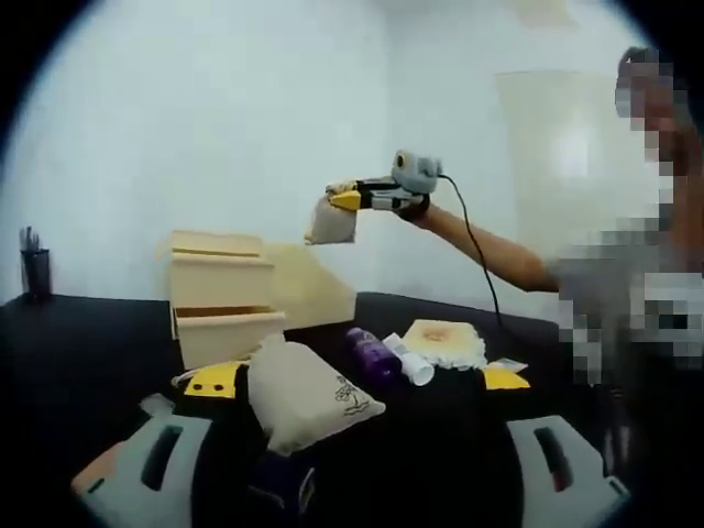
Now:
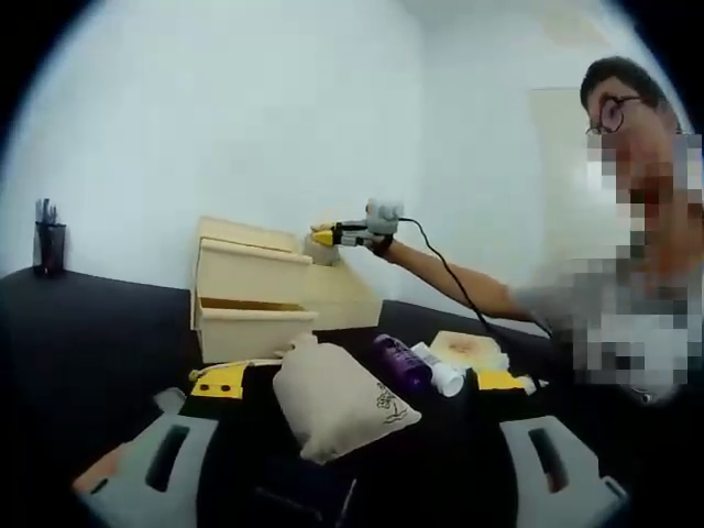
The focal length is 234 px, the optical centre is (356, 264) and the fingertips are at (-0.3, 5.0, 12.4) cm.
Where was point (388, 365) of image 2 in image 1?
[359, 358]
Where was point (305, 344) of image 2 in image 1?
[271, 344]
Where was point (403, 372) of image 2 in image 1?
[371, 364]
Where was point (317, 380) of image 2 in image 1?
[281, 377]
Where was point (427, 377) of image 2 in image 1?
[397, 368]
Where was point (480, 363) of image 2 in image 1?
[455, 350]
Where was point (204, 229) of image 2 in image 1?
[175, 242]
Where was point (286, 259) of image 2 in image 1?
[254, 263]
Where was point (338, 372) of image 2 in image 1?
[301, 368]
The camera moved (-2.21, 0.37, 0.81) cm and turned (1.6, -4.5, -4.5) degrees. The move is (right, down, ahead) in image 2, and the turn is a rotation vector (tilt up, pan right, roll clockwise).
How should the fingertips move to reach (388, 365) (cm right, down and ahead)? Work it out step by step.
In image 1: (359, 358)
Lens distortion: too large to triangulate
Depth ≈ 24.2 cm
Right of the camera ≈ 3.6 cm
Down from the camera ≈ 11.3 cm
Offset = (right, down, depth) - fingertips = (3.6, 11.3, 24.2) - (-0.3, 5.0, 12.4) = (3.9, 6.3, 11.8) cm
Between the fingers? no
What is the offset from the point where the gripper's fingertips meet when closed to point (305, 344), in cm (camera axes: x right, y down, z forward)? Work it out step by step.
In image 1: (271, 344)
Lens distortion: too large to triangulate
Depth ≈ 17.8 cm
Right of the camera ≈ -4.2 cm
Down from the camera ≈ 6.5 cm
Offset = (right, down, depth) - fingertips = (-4.2, 6.5, 17.8) - (-0.3, 5.0, 12.4) = (-3.9, 1.5, 5.4) cm
Between the fingers? no
